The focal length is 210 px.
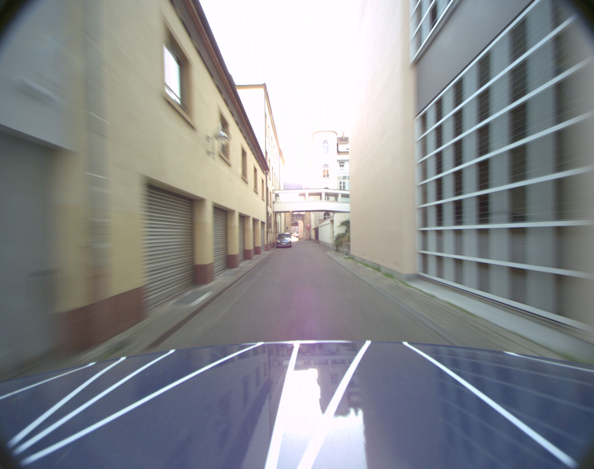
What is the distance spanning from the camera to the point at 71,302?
280 cm

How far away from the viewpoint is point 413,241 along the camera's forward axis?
568 centimetres

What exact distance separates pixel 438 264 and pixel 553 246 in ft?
7.50

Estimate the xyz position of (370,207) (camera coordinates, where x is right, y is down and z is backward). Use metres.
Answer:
(2.87, -1.17, -8.32)

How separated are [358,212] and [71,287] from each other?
31.3 feet

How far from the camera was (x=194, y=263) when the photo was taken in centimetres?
689

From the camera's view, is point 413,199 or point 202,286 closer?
point 413,199

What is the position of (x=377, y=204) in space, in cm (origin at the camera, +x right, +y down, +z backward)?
(287, -116, -757)

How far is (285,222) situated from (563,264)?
44895mm

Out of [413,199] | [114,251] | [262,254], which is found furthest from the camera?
[262,254]

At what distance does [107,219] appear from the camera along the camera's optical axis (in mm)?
3357

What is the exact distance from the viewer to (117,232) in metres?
3.54

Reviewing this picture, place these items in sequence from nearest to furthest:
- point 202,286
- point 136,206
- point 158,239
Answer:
1. point 136,206
2. point 158,239
3. point 202,286

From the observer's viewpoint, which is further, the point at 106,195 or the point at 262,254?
the point at 262,254

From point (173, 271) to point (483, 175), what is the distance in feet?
70.6

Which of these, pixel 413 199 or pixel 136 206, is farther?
pixel 413 199

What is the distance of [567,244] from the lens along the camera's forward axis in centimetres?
256

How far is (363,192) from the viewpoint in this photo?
913 centimetres

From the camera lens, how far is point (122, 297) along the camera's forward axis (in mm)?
3618

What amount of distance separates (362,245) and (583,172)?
24.4ft

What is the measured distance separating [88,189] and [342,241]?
13.5 m

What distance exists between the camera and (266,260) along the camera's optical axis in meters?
14.5

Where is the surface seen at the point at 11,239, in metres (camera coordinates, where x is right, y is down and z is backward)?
(-3.27, 0.04, -2.38)
